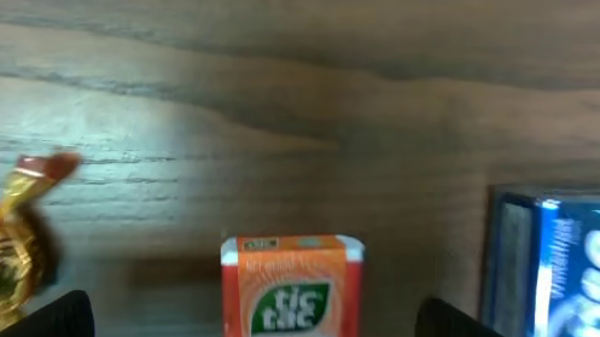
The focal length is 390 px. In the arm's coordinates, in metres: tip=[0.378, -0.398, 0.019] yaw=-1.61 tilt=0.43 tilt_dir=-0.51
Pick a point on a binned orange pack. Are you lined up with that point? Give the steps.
Binned orange pack: pixel (291, 276)
Going straight down, the gripper lands at: (244, 309)
Offset right in the picture ~ 0.013 m
Offset up in the picture ~ 0.009 m
Picture right, in the arm's axes = (cos(yaw), sin(yaw)) = (cos(-1.61), sin(-1.61)) = (-0.039, -0.999)
Picture up, in the arm's axes = (-sin(yaw), cos(yaw)) = (0.999, -0.039)
Move = offset right * picture right + offset up * picture up = 0.013 * (-0.039, -0.999) + 0.009 * (0.999, -0.039) = (0.008, -0.013) m
New position = tip + move = (0.378, -0.398) + (0.008, -0.013) = (0.386, -0.411) m
Distance to move = sqrt(0.008**2 + (-0.013)**2) = 0.015 m
Lined up (within 0.02 m)? 0.015 < 0.02, so yes
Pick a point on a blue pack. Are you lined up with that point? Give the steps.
Blue pack: pixel (561, 276)
Going straight down, the gripper lands at: (244, 309)
Offset right in the picture ~ 0.085 m
Offset up in the picture ~ 0.009 m
Picture right, in the arm's axes = (cos(yaw), sin(yaw)) = (cos(-1.61), sin(-1.61)) = (-0.039, -0.999)
Picture up, in the arm's axes = (-sin(yaw), cos(yaw)) = (0.999, -0.039)
Move = offset right * picture right + offset up * picture up = 0.085 * (-0.039, -0.999) + 0.009 * (0.999, -0.039) = (0.006, -0.085) m
New position = tip + move = (0.378, -0.398) + (0.006, -0.085) = (0.384, -0.483) m
Distance to move = sqrt(0.006**2 + (-0.085)**2) = 0.085 m
Lined up (within 0.02 m)? 0.085 >= 0.02, so no
